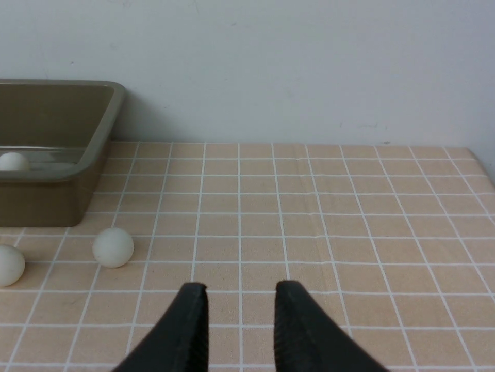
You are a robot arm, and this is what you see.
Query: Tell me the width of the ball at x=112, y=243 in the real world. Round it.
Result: Around 4 centimeters across.
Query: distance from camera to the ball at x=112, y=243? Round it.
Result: Close to 46 centimeters.
